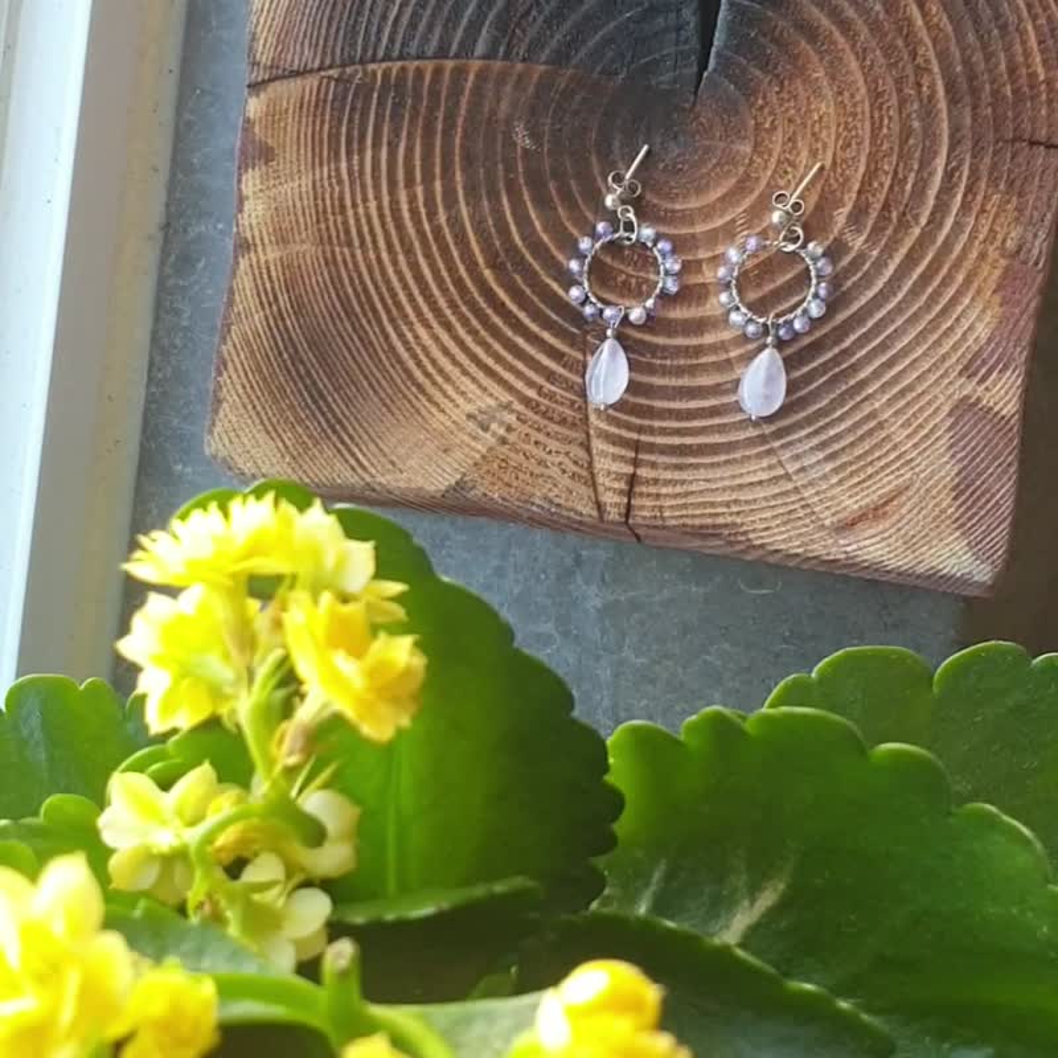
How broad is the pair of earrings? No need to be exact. The pair of earrings: about 2 inches.
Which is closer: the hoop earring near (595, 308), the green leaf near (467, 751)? Going with the green leaf.
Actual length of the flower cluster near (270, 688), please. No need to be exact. It's 2 inches long.
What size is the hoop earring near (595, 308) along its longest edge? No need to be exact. Best guess, 2 inches.
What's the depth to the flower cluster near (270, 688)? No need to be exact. Estimated at 9 inches.
